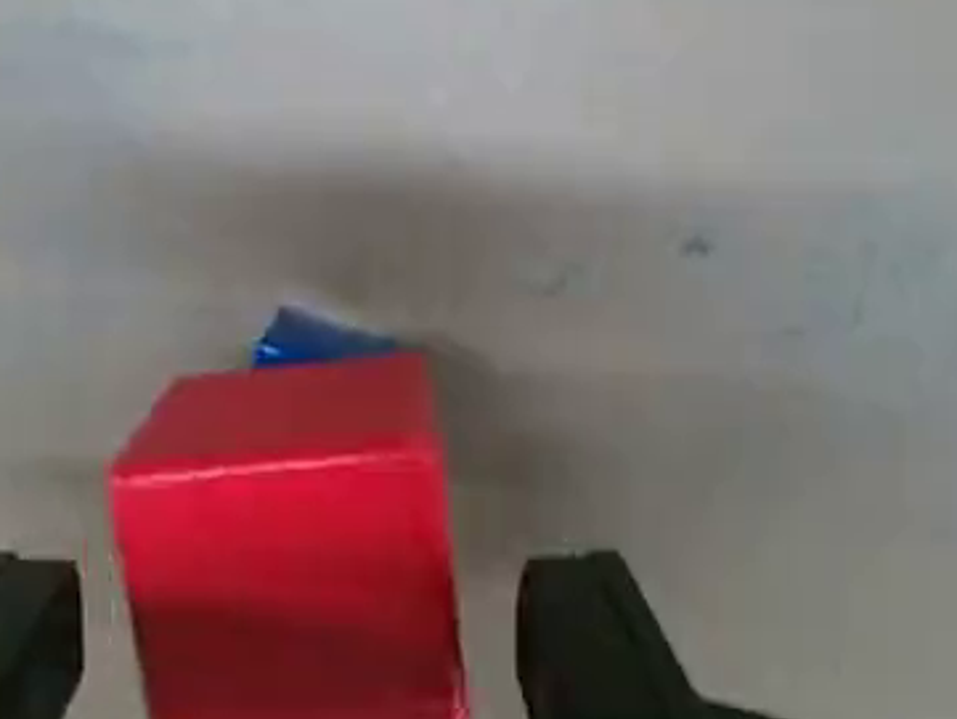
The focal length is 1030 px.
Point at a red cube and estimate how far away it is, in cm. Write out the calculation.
Position in the image: (298, 624)
Endpoints: (125, 577), (449, 543)
Size in the image = √((449 - 125)² + (577 - 543)²) = 326 px
Real size ≈ 4.7 cm
Distance from the camera = focal length · real size / size in the image = 1030 · 4.7 / 326 = 14.8 cm
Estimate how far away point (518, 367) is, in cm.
25.4
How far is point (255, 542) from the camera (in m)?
0.147
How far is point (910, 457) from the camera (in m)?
0.257
